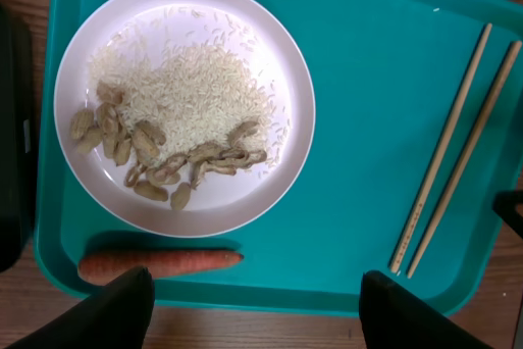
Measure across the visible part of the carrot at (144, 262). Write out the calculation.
Actual size ≈ 12.2 cm
Opposite edges: (78, 271), (235, 252)
Apparent size = √((235 - 78)² + (271 - 252)²) = 158 px
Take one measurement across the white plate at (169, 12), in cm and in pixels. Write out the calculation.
Actual size ≈ 18.5 cm
Opposite edges: (54, 109), (314, 109)
Apparent size = 314 - 54 = 260 px
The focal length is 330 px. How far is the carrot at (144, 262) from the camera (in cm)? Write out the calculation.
Distance from the camera = focal length × actual size / apparent size = 330 × 12.2 / 158 = 25.5 cm
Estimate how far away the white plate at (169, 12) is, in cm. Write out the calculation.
Distance from the camera = focal length × actual size / apparent size = 330 × 18.5 / 260 = 23.5 cm
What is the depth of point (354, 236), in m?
0.312
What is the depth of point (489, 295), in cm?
36.4
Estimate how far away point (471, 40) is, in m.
0.288
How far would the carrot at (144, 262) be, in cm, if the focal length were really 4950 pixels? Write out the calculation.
Distance from the camera = focal length × actual size / apparent size = 4950 × 12.2 / 158 = 382.2 cm
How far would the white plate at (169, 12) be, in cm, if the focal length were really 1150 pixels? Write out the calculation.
Distance from the camera = focal length × actual size / apparent size = 1150 × 18.5 / 260 = 81.8 cm
